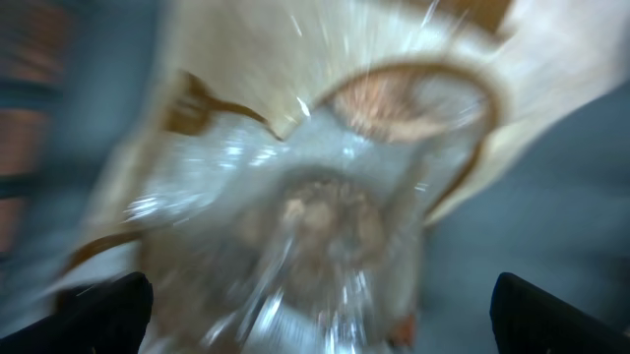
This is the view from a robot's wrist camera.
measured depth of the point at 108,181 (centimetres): 13.4
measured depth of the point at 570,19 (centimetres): 11.0
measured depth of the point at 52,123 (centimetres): 11.6
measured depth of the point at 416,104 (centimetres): 11.8
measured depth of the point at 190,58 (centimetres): 12.3
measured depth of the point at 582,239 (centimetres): 12.5
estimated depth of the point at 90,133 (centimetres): 12.4
